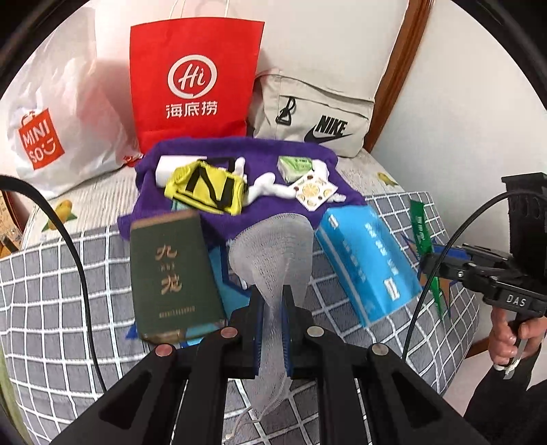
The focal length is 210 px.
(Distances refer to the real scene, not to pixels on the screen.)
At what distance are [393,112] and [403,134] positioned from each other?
0.09 metres

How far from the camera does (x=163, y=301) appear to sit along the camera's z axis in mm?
149

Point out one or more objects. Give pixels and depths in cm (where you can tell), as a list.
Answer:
- checked bed cover (51, 274)
- purple towel (253, 212)
- blue tissue pack (365, 263): 22.4 cm
- dark green box (171, 274): 16.3 cm

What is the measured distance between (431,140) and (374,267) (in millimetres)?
562

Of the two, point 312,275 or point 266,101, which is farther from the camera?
point 266,101

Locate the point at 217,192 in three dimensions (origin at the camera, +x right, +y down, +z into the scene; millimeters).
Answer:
(-69, -59, 267)

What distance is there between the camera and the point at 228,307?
0.22 meters

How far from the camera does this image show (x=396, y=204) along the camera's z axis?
15.50 inches

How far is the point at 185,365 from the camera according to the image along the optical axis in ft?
0.20

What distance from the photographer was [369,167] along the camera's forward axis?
51.1 centimetres

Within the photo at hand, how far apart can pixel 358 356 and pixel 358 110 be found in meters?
0.55

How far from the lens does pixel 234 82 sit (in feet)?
0.96

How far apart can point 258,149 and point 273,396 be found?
395 millimetres

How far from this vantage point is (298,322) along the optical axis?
85 millimetres

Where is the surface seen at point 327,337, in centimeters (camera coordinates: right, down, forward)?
(2.2, 3.9, 7.4)

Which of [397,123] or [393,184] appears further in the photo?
[397,123]

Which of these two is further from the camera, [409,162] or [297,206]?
[409,162]

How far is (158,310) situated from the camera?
0.14m
